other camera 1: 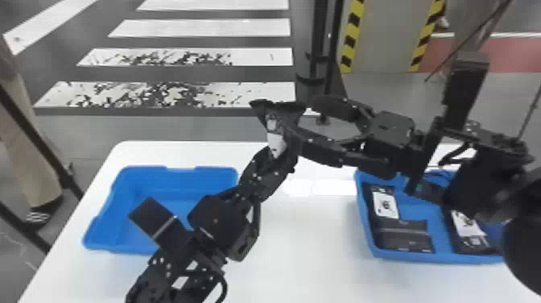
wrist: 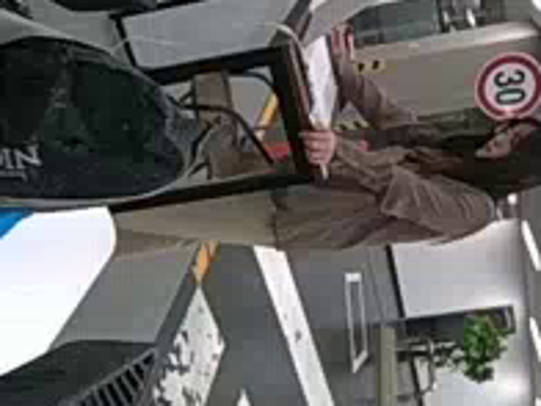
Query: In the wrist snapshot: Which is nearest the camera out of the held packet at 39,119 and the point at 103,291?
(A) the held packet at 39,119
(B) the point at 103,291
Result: A
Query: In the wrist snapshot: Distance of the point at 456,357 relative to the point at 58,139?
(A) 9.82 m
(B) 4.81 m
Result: A
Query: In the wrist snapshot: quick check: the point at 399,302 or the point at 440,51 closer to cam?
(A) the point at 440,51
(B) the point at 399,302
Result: A
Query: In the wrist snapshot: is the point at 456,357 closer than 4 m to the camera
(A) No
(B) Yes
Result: A
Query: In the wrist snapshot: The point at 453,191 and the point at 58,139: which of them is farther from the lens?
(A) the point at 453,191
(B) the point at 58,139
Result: A
